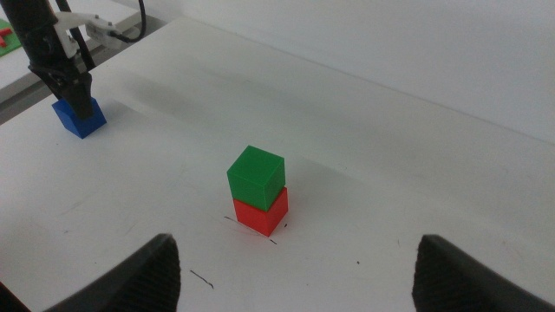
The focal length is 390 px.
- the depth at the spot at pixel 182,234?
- 51.7 cm
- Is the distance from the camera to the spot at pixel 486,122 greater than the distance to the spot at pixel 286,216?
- yes
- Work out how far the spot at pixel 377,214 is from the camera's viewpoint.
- 52.8 cm
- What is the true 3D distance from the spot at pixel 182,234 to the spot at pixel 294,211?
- 15.2 cm
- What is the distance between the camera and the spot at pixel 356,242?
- 50.1 cm
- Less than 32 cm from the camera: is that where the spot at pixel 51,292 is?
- no
